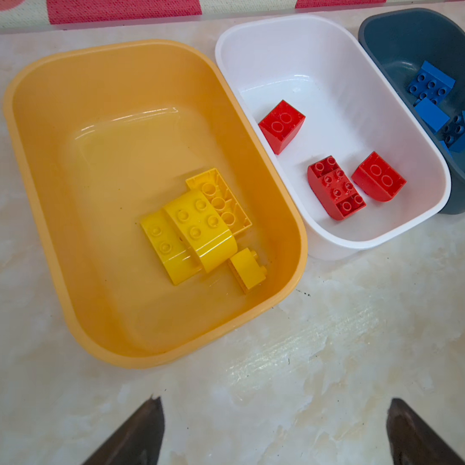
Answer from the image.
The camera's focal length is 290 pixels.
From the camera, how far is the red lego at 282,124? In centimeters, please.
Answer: 30.2 centimeters
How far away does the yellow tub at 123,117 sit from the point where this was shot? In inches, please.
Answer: 11.3 inches
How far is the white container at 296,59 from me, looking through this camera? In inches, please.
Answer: 13.4 inches
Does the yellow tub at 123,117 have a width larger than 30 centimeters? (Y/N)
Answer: N
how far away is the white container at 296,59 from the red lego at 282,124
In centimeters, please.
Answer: 9.7 centimeters
